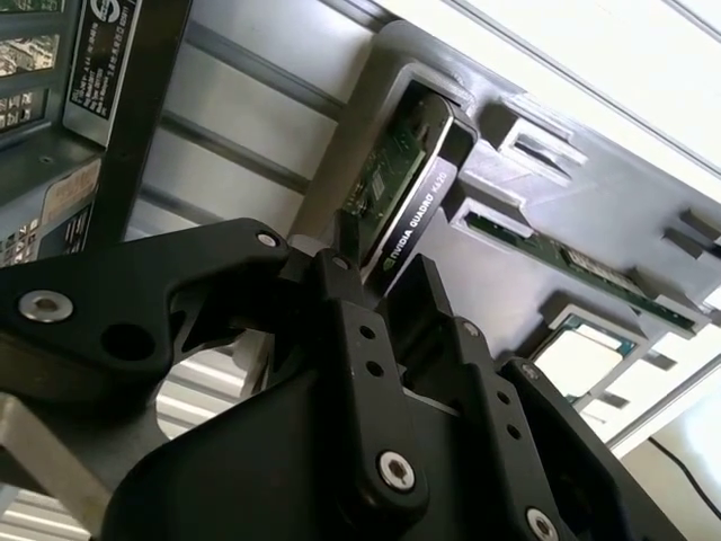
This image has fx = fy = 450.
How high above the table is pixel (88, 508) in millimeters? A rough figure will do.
172
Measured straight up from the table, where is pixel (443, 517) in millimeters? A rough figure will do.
166
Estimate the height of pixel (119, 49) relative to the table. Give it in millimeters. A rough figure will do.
19
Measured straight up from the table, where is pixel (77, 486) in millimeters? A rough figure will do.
170
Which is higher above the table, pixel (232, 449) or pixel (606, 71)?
pixel (232, 449)
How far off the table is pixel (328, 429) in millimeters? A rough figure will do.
156
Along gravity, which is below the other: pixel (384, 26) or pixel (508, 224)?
pixel (384, 26)
